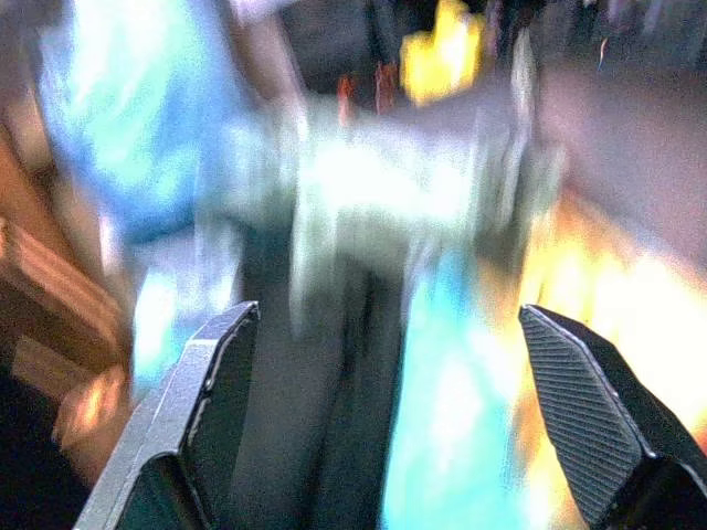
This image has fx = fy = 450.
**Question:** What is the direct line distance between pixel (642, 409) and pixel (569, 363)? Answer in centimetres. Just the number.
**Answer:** 1.8

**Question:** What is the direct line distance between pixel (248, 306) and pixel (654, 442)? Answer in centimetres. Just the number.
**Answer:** 8.7

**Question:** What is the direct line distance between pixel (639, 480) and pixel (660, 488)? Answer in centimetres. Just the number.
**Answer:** 0.3

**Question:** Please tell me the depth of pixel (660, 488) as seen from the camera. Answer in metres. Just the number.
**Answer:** 0.068

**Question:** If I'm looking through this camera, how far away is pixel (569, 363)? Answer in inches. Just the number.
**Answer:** 3.6

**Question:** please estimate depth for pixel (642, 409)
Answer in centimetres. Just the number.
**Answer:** 7.3

